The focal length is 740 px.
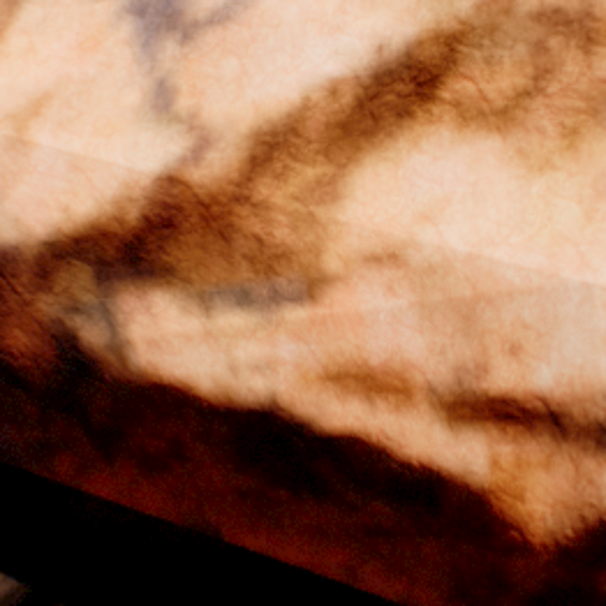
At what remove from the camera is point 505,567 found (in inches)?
94.0

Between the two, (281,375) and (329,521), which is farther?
(329,521)

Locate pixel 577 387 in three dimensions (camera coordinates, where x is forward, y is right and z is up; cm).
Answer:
(193, 74, -22)

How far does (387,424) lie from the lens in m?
2.25

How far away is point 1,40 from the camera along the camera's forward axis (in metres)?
2.47

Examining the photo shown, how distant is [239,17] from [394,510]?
5.36 ft

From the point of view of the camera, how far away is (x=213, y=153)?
2.12 m

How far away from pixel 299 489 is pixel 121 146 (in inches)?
48.5

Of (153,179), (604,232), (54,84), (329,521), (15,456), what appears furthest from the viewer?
(15,456)

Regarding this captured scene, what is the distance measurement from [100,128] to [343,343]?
0.96 m

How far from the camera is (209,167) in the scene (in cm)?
211

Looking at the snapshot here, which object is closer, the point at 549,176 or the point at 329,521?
the point at 549,176

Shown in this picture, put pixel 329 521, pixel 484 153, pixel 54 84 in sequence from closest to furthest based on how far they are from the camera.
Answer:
pixel 484 153
pixel 54 84
pixel 329 521

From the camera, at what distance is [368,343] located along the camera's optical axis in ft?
6.95

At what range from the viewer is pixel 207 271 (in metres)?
2.24

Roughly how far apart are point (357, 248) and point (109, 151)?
79cm

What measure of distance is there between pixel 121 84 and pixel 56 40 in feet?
1.02

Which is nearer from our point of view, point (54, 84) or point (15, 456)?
point (54, 84)

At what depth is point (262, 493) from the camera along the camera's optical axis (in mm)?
2629

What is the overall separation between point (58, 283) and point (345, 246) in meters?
1.01

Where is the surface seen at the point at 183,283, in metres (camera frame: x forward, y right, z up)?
(2.29, -0.34, 0.07)

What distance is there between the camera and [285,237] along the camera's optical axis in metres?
2.07

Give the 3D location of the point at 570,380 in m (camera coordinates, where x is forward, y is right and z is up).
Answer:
(1.93, 0.72, -0.20)
